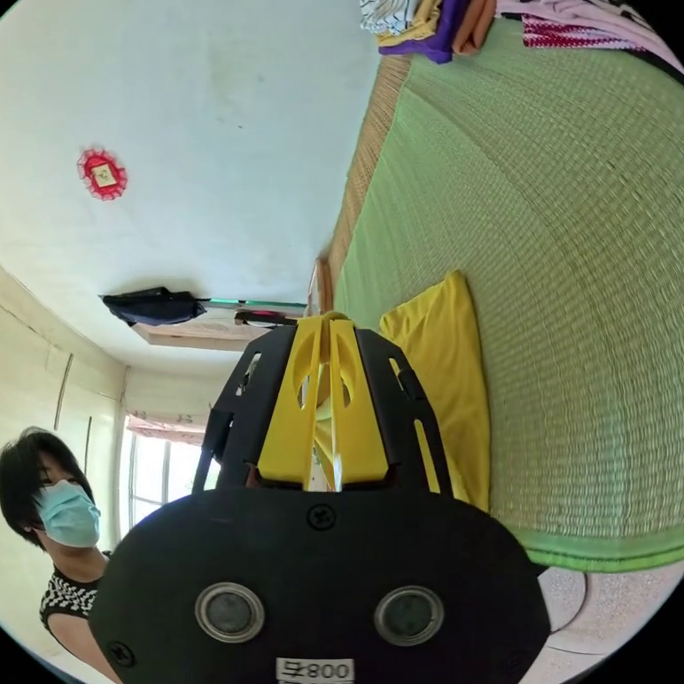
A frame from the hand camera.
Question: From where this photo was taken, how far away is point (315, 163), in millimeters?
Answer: 958mm

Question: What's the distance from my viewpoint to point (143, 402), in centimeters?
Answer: 345.4cm

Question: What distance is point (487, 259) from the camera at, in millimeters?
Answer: 289mm

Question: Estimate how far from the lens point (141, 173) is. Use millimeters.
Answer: 808mm

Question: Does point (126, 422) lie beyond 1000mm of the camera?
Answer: yes

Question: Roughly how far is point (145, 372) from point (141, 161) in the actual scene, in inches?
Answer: 162.1in

